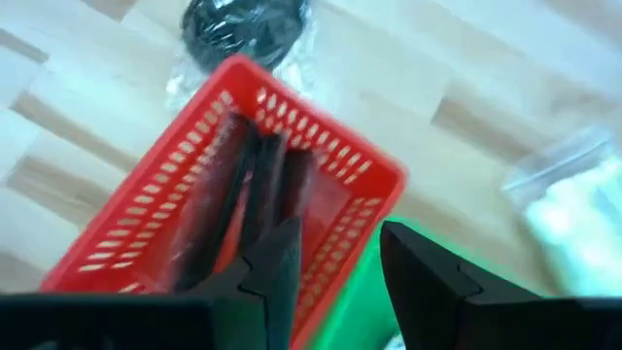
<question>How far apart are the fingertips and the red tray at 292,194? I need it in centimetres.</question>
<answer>7.9</answer>
